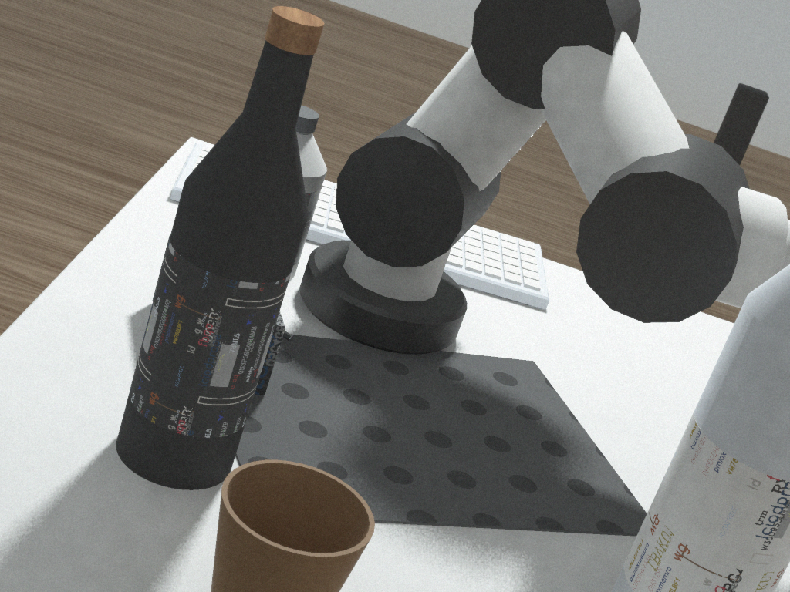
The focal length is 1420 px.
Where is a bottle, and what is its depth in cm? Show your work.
Pixel: (224, 277)
Endpoints: (169, 487), (296, 9)
Size in pixels = √((296 - 169)² + (487 - 9)²) = 495 px
Real size ≈ 30.6 cm
Depth = focal length × real size / size in pixels = 1420 × 30.6 / 495 = 87.8 cm
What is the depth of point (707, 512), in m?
0.820
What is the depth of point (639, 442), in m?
1.135
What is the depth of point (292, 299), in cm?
117.4
